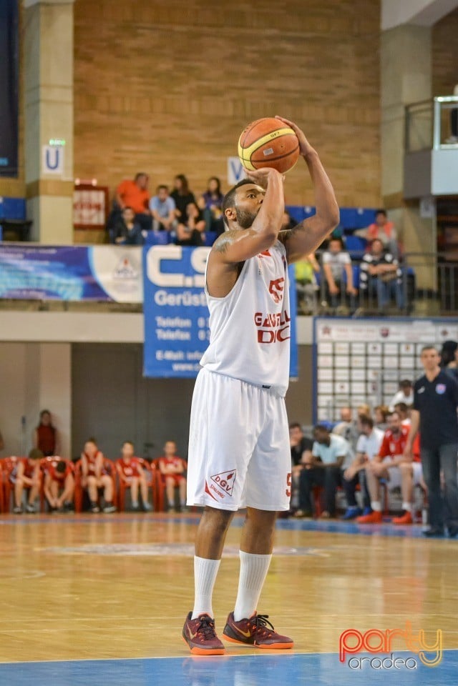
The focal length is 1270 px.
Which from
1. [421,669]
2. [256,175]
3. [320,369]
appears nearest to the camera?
[421,669]

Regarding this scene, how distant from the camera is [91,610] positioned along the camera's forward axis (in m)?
6.86

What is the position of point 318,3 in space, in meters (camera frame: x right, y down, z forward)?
(1.81, -6.91, 25.92)

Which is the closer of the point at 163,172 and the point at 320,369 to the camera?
the point at 320,369

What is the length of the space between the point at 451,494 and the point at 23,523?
5764 millimetres

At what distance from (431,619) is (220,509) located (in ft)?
4.99

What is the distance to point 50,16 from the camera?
2231cm

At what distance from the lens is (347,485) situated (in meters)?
17.2

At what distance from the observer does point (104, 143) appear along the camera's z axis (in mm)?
24516

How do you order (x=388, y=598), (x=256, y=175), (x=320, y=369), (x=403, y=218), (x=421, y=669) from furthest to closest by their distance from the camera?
(x=403, y=218) → (x=320, y=369) → (x=388, y=598) → (x=256, y=175) → (x=421, y=669)

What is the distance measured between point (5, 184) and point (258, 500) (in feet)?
60.3

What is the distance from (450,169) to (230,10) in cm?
594

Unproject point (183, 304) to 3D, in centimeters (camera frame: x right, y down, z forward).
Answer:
(-65, -56, 1823)

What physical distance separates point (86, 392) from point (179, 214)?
425 cm

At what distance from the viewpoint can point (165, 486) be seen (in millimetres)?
20453

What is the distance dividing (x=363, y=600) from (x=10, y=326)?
12855 mm

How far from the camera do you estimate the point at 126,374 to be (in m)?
24.4

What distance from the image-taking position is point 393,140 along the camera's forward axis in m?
25.3

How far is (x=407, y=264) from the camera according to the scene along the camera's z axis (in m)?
21.8

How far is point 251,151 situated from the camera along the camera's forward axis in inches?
231

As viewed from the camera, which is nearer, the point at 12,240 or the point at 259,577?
the point at 259,577

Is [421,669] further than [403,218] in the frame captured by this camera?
No

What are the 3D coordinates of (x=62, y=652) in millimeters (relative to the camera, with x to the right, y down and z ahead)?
(-693, 1291, 5305)
